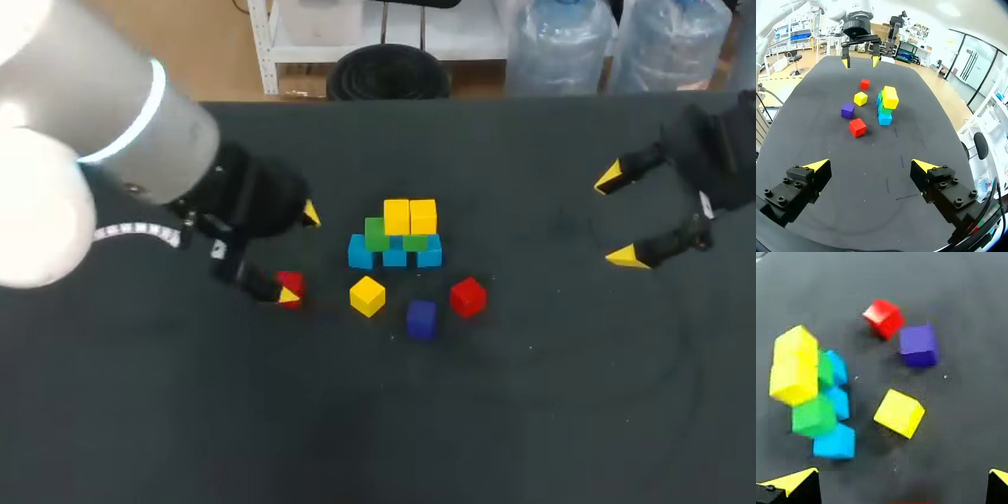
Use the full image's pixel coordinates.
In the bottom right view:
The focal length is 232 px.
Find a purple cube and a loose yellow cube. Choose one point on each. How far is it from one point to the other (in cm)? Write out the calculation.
Purple cube: pixel (919, 344), depth ~ 21.8 cm
Loose yellow cube: pixel (899, 412), depth ~ 19.9 cm
Offset across the image ~ 6.4 cm
Depth offset = 21.8 - 19.9 = 1.9 cm
Distance = sqrt(offset across the image**2 + depth offset**2) = sqrt(6.4**2 + 1.9**2) = 6.7 cm
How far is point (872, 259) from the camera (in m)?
0.35
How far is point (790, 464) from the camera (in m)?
0.25
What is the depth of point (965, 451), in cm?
19.7
